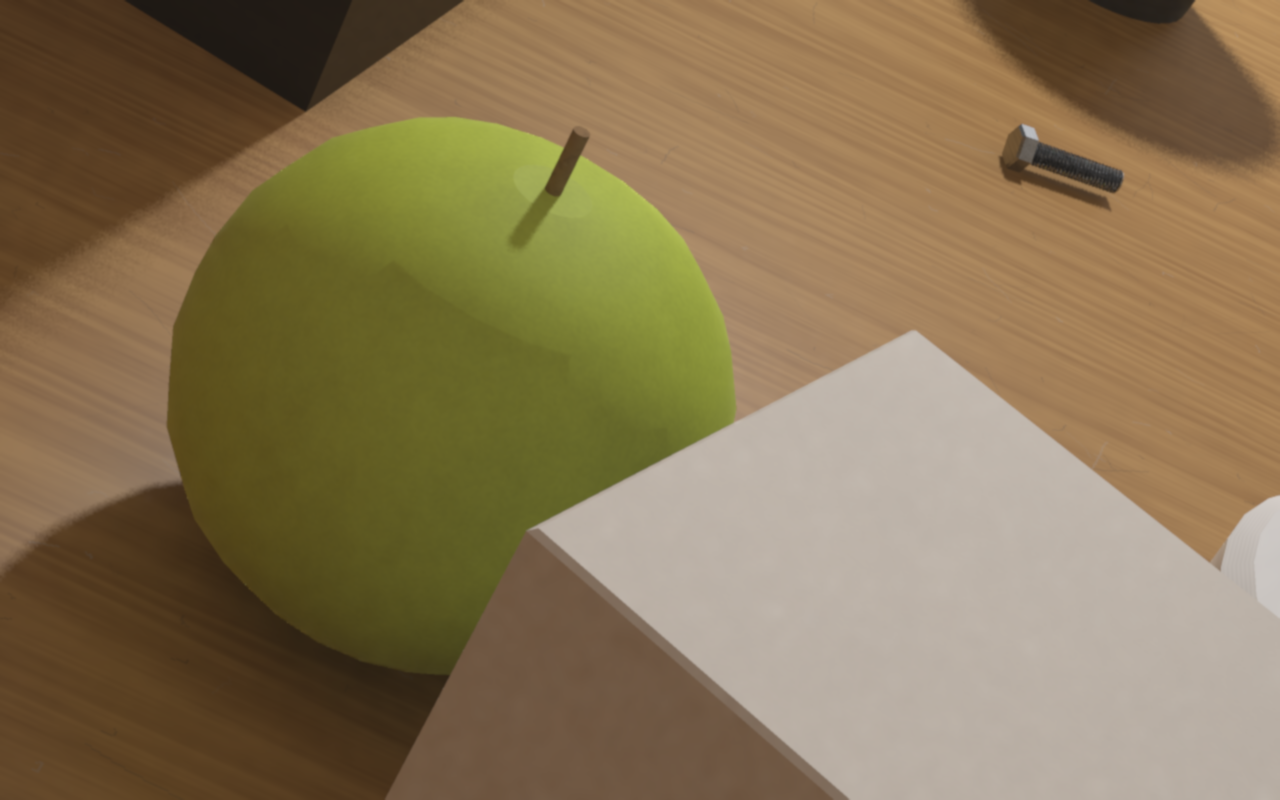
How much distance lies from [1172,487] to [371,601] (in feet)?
0.740

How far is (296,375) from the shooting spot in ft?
1.136

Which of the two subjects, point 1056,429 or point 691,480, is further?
point 1056,429

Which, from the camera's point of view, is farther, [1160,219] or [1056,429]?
[1160,219]

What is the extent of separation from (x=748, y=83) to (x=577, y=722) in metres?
0.315

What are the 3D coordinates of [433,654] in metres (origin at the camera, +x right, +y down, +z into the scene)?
(-0.028, 0.035, 0.363)

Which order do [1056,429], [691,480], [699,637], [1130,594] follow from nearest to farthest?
1. [699,637]
2. [691,480]
3. [1130,594]
4. [1056,429]

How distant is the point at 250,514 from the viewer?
35.5 cm

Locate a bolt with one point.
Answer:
[1057, 161]

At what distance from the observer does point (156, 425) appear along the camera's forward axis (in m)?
0.411

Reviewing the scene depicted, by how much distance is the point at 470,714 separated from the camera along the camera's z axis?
305 mm

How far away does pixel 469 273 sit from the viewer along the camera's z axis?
34.7cm

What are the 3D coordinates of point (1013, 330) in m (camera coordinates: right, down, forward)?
(0.078, -0.015, 0.553)

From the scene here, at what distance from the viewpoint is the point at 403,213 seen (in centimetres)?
35.2

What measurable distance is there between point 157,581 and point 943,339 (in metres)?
0.206

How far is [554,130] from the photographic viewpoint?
1.761 feet

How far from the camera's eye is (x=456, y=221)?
351 mm

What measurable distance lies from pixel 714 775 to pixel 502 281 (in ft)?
0.284
